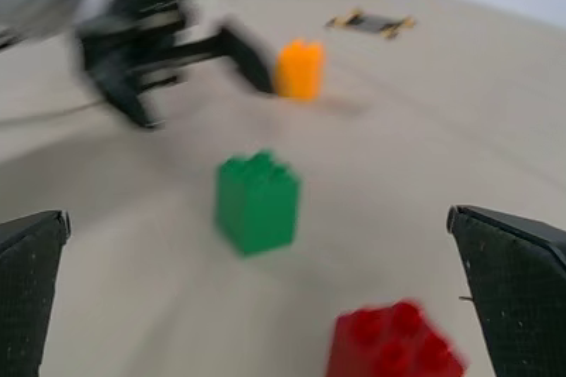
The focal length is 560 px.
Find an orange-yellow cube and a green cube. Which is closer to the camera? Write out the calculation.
Orange-yellow cube: at (302, 62), depth ≈ 44.2 cm
Green cube: at (259, 191), depth ≈ 26.5 cm
Compare the depths: 26.5 < 44.2
Answer: green cube
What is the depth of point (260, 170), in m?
0.277
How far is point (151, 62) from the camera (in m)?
0.357
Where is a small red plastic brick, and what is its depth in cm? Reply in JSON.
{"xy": [393, 373], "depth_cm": 16.9}
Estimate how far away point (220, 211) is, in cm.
29.1
